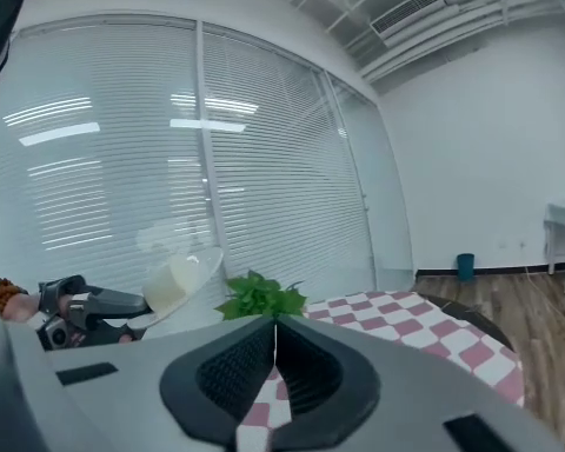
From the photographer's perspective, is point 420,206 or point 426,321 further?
point 420,206

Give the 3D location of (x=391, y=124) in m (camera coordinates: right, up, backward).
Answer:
(1.412, 1.320, -1.938)

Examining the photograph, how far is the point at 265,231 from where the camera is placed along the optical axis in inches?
29.93

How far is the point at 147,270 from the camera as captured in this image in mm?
480

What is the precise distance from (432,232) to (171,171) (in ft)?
8.526

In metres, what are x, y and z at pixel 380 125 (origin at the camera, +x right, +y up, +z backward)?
(1.218, 1.246, -1.893)

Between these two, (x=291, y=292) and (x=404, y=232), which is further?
(x=404, y=232)

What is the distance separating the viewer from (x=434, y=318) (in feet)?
1.404

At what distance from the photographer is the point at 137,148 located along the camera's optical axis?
0.495 meters

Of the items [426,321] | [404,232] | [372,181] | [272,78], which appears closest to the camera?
[426,321]

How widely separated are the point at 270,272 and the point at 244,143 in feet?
1.920

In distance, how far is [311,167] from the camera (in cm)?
99.2

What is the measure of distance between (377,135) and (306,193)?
1460mm

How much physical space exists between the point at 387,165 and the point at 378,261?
3.679ft

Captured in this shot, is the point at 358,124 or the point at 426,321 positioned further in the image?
the point at 358,124

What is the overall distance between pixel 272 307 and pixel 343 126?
1412 mm

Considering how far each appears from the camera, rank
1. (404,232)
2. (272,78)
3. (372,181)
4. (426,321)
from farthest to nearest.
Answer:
(404,232), (372,181), (272,78), (426,321)

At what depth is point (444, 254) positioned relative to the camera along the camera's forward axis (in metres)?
1.772

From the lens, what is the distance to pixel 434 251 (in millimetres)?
1847

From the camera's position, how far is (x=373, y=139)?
1641 mm

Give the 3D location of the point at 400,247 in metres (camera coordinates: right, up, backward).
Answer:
(1.266, -0.229, -1.709)

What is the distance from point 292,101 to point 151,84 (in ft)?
2.583

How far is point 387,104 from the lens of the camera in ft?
6.246
